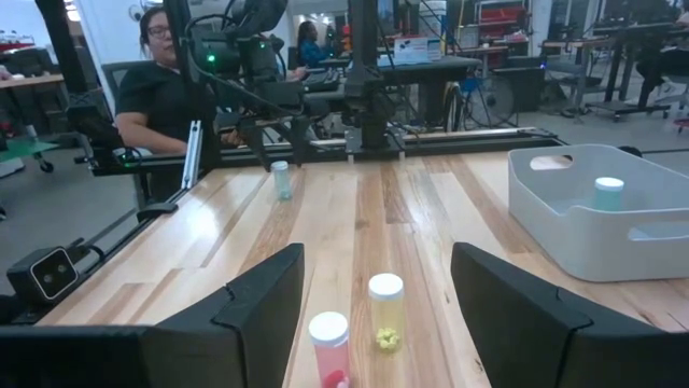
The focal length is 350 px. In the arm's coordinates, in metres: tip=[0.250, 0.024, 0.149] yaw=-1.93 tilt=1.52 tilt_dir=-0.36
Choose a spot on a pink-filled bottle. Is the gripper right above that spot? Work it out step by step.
Pink-filled bottle: pixel (327, 345)
Going straight down, the gripper lands: below the image
Offset right in the image ≈ -0.026 m
Offset up in the image ≈ 0.077 m
Image right, in the arm's axes = (cos(yaw), sin(yaw)) = (cos(-1.93), sin(-1.93)) = (-0.352, -0.936)
Image up, in the arm's axes = (-sin(yaw), cos(yaw)) = (0.936, -0.352)
Move = offset right · image right + offset up · image up = -0.026 · (-0.352, -0.936) + 0.077 · (0.936, -0.352) = (0.081, -0.003) m
Goal = tip + move = (0.250, 0.024) + (0.081, -0.003) = (0.331, 0.021) m
Distance to move = √(0.081² + (-0.003)²) = 0.081 m
Lined up (within 0.02 m)? 0.081 ≥ 0.02, so no
